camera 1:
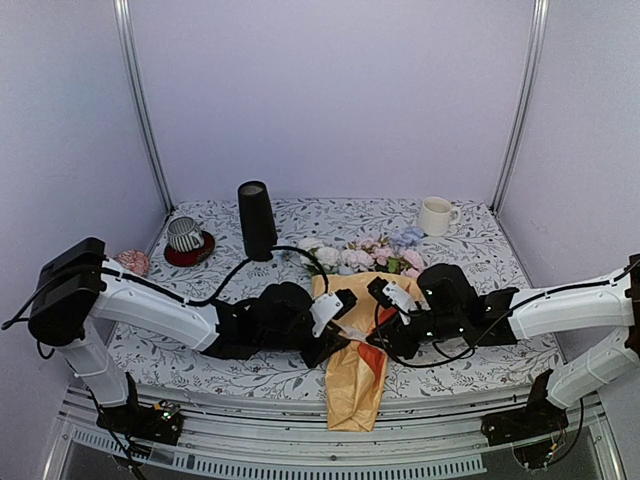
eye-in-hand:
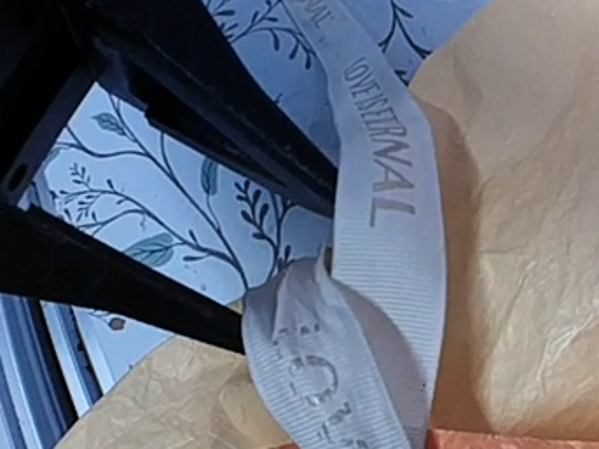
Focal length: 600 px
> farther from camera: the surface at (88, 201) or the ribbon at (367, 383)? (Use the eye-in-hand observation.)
The surface at (88, 201)
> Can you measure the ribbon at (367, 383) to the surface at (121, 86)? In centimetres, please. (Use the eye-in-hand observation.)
About 9.2 cm
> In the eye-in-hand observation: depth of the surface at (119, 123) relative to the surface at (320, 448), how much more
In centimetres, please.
About 18.5 cm
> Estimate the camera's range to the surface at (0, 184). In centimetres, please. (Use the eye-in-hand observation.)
About 13.0 cm
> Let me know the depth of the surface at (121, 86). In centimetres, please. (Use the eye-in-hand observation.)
About 14.0 cm
